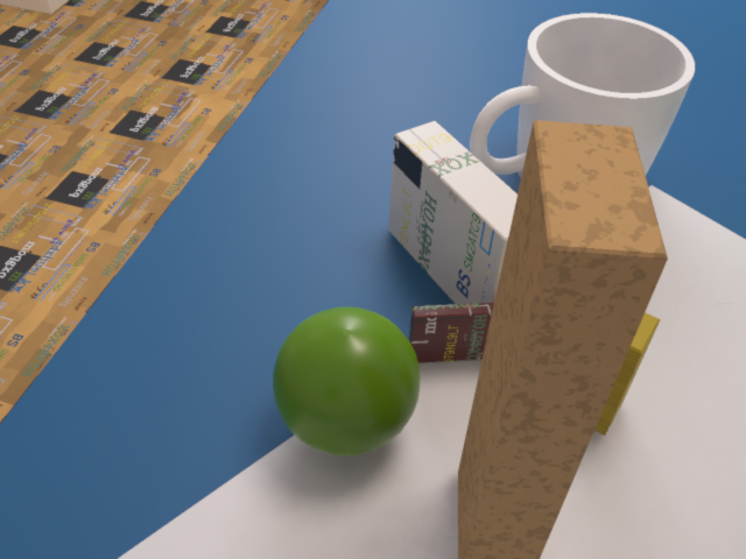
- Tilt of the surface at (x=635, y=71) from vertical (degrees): 4
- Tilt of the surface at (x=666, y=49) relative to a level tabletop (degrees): 88
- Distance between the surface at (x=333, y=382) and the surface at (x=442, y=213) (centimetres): 12.9
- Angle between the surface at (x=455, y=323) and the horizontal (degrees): 90
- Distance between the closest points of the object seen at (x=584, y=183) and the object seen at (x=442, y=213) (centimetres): 8.3
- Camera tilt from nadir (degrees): 44
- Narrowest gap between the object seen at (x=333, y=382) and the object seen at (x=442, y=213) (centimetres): 5.8
